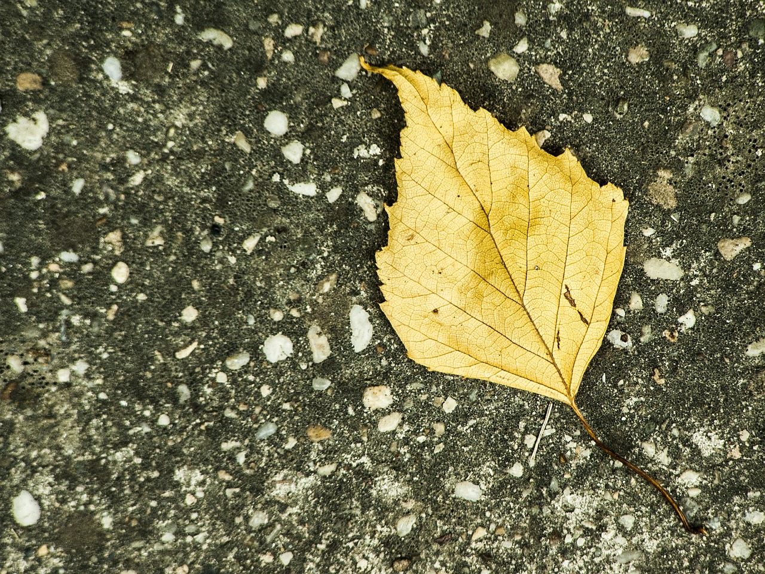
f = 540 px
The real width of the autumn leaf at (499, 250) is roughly 3 centimetres.
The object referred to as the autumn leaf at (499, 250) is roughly 7 centimetres long.
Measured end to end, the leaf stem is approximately 3 centimetres.
